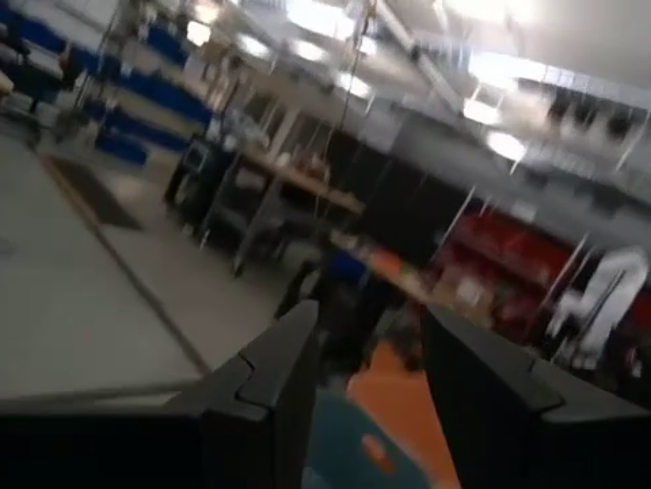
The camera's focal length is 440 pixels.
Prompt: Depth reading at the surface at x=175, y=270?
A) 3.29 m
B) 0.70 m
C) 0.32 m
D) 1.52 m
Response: A

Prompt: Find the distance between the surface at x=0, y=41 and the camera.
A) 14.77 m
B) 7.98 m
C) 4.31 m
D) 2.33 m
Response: D

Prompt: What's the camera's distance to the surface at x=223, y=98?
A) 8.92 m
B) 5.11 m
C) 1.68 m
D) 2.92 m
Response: B

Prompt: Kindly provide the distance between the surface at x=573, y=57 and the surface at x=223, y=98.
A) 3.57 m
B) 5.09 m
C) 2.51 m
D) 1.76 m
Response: A

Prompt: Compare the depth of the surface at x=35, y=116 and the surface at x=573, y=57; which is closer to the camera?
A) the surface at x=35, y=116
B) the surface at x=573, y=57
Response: B

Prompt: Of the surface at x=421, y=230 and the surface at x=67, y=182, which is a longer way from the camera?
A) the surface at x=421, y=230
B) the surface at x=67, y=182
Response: A

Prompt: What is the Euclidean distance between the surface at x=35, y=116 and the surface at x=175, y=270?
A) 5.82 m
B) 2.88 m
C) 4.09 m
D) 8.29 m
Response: B

